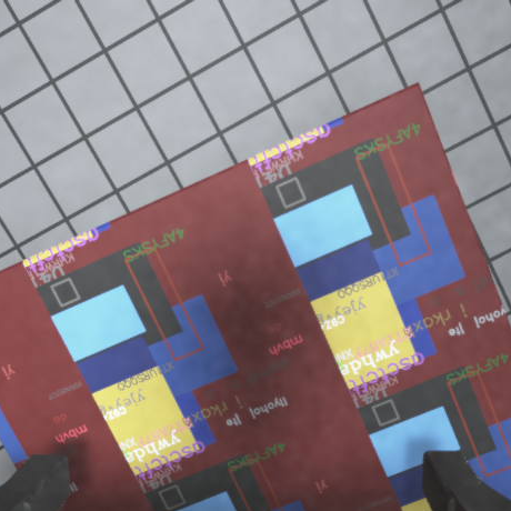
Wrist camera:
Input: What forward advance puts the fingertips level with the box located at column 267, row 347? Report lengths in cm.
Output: 2.1 cm
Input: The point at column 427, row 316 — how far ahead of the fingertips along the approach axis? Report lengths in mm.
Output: 20 mm
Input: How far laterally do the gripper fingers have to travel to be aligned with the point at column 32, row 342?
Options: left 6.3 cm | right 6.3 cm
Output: left 6.3 cm
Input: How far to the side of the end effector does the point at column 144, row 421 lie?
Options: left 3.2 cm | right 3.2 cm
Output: left 3.2 cm
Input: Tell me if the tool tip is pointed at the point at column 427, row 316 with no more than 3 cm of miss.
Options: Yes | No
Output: No
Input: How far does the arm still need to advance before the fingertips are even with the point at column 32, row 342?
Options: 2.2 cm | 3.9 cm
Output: 2.2 cm
